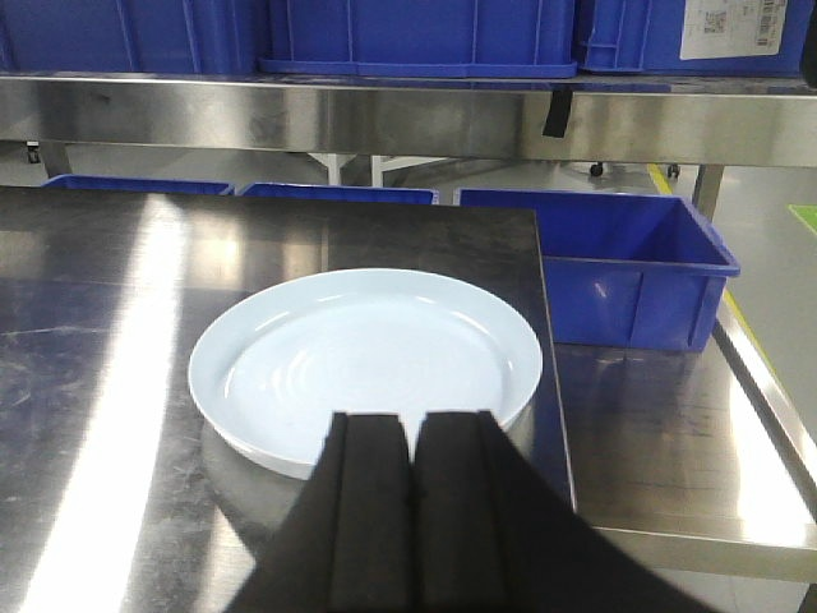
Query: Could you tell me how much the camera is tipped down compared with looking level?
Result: roughly 30 deg
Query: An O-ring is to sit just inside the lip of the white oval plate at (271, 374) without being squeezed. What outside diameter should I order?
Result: roughly 0.17 meters
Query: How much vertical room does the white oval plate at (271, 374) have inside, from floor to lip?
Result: roughly 0.02 meters
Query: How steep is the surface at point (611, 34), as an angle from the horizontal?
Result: roughly 83 deg
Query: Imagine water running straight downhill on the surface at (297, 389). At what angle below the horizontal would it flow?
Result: roughly 1 deg
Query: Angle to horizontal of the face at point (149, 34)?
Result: roughly 88 deg
